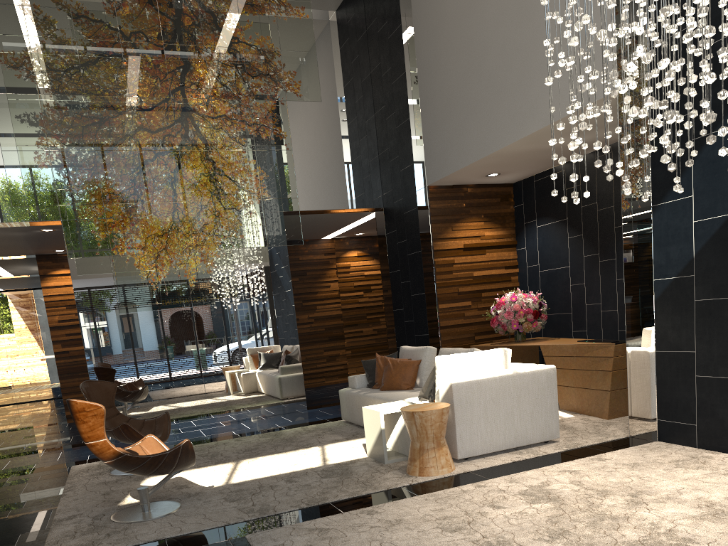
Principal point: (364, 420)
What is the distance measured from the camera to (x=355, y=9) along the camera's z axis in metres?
8.55

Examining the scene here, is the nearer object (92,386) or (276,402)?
(92,386)

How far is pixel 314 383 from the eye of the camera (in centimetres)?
1202

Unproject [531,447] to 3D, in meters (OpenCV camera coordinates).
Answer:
(1.44, 0.23, 5.26)

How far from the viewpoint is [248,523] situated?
13.3 feet

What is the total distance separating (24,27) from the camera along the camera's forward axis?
20.9 feet

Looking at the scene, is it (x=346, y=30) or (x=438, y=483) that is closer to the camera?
(x=438, y=483)

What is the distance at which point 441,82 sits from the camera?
23.3 ft

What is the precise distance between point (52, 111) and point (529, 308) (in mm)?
5702

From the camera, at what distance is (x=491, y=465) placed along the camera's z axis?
15.8 ft

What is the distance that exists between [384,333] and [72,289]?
5.74 meters

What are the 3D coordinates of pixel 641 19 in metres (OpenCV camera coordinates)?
(1.62, -2.34, 3.58)

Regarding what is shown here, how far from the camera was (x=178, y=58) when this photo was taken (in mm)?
6942

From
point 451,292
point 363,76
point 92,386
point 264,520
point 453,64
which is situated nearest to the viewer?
point 264,520

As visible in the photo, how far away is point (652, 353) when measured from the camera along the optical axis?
4.94 metres

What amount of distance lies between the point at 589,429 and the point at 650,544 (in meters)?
2.83

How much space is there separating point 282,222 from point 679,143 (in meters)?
5.06

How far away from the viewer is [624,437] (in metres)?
5.28

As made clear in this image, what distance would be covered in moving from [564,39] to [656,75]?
2.52 meters

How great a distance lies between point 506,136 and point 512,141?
124mm

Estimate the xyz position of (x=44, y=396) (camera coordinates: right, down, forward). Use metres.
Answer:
(-8.24, -0.62, 15.80)

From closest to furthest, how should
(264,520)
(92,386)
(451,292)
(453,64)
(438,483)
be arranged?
(264,520) < (438,483) < (92,386) < (453,64) < (451,292)
